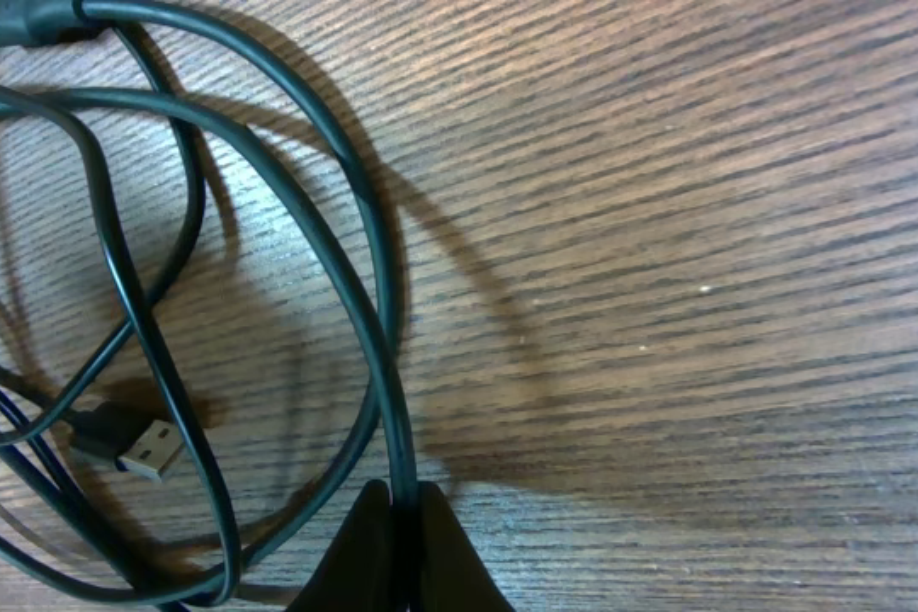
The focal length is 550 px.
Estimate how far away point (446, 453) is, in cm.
10.5
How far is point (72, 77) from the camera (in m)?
0.12
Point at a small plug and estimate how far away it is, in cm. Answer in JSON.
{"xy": [124, 439], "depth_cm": 12.7}
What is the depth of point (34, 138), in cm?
13.2
